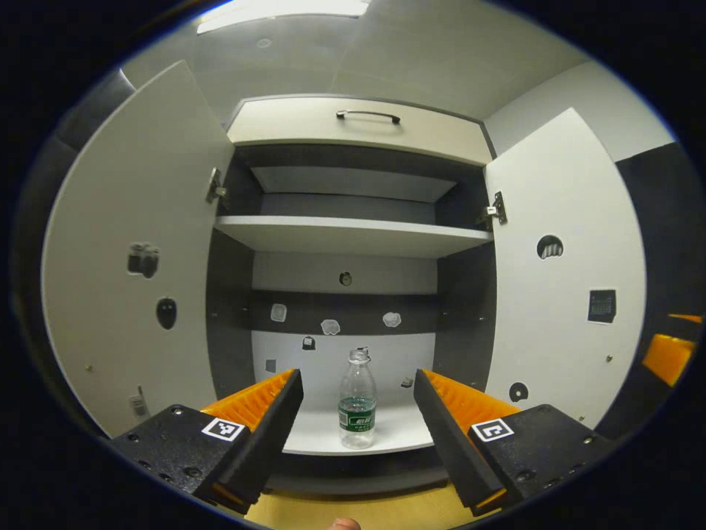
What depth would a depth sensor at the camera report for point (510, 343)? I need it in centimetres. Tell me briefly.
That's 27.7cm.
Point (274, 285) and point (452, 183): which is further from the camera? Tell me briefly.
Point (274, 285), by depth.
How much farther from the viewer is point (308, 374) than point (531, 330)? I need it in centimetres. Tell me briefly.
Close to 28.2cm.
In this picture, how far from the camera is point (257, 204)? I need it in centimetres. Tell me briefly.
Somewhere near 51.5cm.
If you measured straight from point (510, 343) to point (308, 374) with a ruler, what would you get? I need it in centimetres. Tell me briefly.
It comes to 46.0cm.
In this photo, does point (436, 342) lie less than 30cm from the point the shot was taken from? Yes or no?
No.
